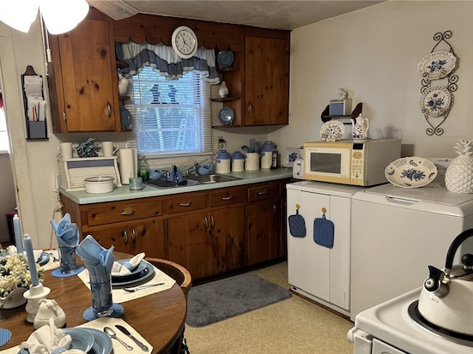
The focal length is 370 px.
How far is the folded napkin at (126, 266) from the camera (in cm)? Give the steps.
Edge pixels: (111, 270), (144, 259)
Actual span ≈ 15.7 cm
Apparent span = √((144 - 111)² + (270 - 259)²) = 35 px
Distance from the camera = focal length · actual span / apparent span = 370 · 15.7 / 35 = 166.0 cm
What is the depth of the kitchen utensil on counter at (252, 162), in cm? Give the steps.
Edge pixels: (252, 152), (252, 171)
Actual span ≈ 20.6 cm
Apparent span = 171 - 152 = 19 px
Distance from the camera = focal length · actual span / apparent span = 370 · 20.6 / 19 = 401.2 cm
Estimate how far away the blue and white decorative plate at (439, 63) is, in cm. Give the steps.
Edge pixels: (417, 64), (456, 64)
Actual span ≈ 28.4 cm
Apparent span = 456 - 417 = 39 px
Distance from the camera = focal length · actual span / apparent span = 370 · 28.4 / 39 = 269.4 cm
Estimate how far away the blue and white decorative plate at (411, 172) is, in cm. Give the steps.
Edge pixels: (384, 172), (437, 172)
Actual span ≈ 37.7 cm
Apparent span = 437 - 384 = 53 px
Distance from the camera = focal length · actual span / apparent span = 370 · 37.7 / 53 = 263.2 cm
